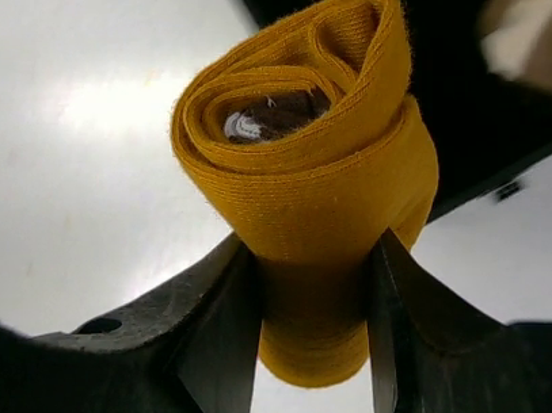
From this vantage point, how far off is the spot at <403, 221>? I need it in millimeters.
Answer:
132 mm
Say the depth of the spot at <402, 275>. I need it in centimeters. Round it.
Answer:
10 cm
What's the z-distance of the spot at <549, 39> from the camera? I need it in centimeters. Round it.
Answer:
24 cm
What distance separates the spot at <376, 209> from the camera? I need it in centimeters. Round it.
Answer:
11 cm
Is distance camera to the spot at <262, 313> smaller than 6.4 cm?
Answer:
nope
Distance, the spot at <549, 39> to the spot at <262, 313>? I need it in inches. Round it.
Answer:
8 in
